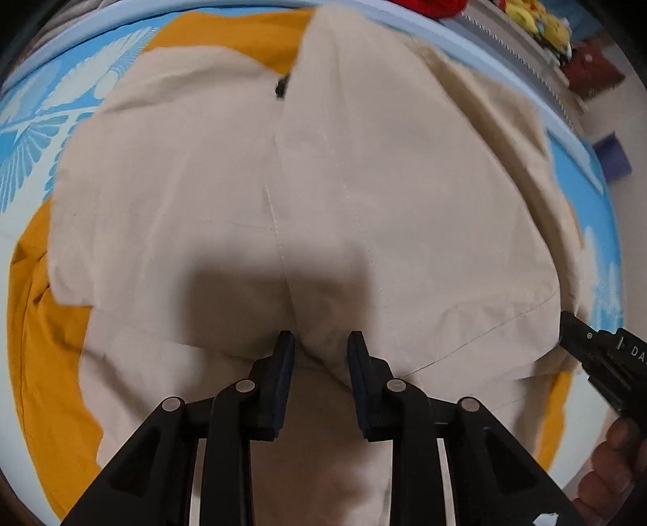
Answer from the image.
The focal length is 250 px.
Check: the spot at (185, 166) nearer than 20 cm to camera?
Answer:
Yes
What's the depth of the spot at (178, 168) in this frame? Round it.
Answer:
Approx. 13 cm
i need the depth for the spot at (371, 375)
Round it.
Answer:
Approx. 9 cm
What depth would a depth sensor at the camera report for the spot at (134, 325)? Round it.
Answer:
Approx. 11 cm
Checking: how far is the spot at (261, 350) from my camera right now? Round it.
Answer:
Approx. 13 cm
